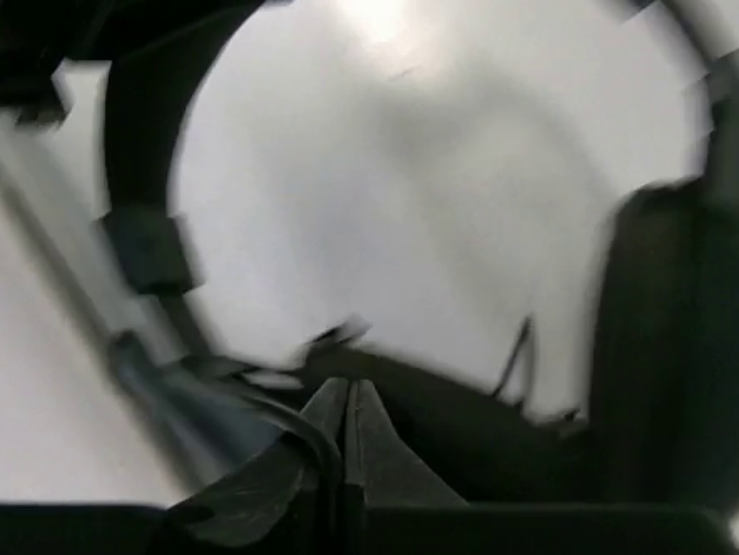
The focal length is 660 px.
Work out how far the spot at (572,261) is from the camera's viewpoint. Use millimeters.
340 mm

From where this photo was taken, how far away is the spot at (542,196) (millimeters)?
340 mm

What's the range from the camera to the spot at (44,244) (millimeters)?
378 mm

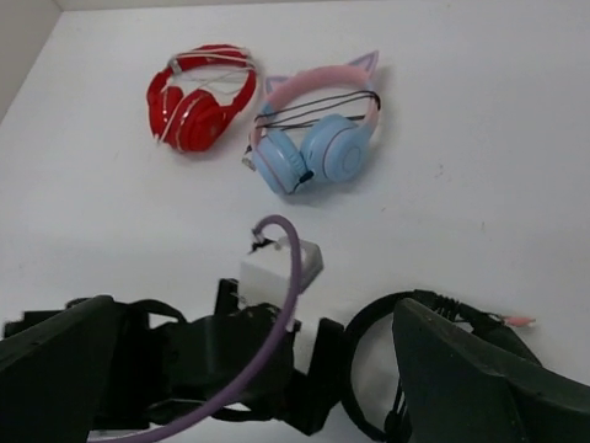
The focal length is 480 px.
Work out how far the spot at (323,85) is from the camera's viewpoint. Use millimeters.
707 mm

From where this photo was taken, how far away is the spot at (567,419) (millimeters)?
62 mm

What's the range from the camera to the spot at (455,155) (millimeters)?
614 mm

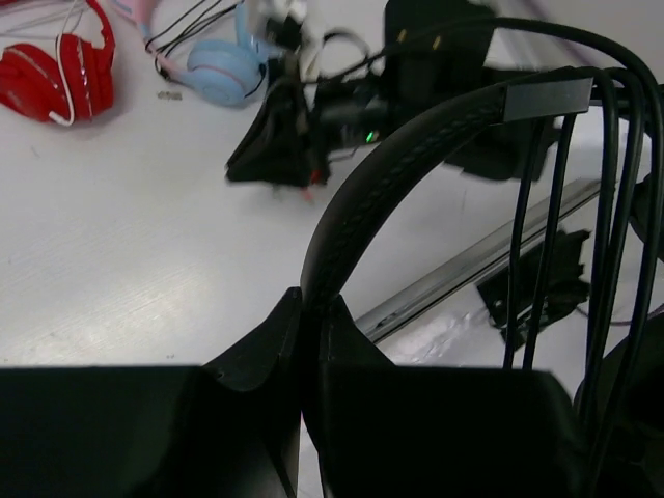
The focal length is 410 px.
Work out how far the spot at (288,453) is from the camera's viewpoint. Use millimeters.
81 mm

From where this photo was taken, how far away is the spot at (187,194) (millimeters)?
526 mm

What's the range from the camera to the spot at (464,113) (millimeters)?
106 mm

